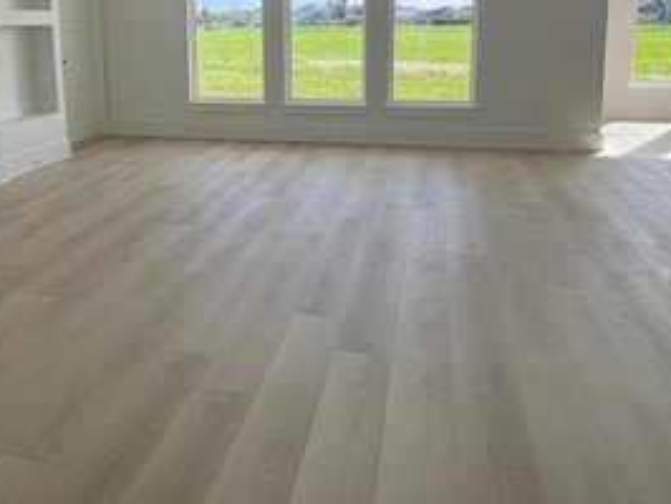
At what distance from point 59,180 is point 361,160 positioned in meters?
2.65

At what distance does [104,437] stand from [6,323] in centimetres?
99

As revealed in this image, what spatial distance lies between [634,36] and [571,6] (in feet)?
9.42

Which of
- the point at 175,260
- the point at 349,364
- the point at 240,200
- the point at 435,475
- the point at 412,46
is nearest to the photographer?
the point at 435,475

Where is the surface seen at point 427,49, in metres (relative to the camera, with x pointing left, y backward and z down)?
(-0.90, -6.35, -2.08)

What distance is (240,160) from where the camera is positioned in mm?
5819

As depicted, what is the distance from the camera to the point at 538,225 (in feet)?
13.9

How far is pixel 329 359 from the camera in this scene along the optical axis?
2620mm

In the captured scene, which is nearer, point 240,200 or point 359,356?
point 359,356

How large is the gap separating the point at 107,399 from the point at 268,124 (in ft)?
15.7

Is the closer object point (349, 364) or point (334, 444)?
point (334, 444)

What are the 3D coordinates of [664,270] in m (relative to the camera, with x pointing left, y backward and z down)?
(-1.65, -3.59, 0.04)

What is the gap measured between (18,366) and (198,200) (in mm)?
2291

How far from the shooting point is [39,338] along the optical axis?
2651 mm

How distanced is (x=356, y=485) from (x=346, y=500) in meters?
0.07

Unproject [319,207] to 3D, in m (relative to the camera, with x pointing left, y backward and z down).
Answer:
(0.14, -4.48, -0.34)

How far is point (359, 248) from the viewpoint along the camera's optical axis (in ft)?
12.4

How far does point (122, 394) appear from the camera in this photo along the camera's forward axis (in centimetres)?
232

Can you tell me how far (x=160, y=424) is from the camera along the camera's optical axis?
219 cm

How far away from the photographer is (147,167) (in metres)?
5.50

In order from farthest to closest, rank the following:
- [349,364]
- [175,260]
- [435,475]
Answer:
[175,260] → [349,364] → [435,475]

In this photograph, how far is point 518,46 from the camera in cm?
614

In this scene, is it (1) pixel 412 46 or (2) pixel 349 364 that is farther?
(1) pixel 412 46
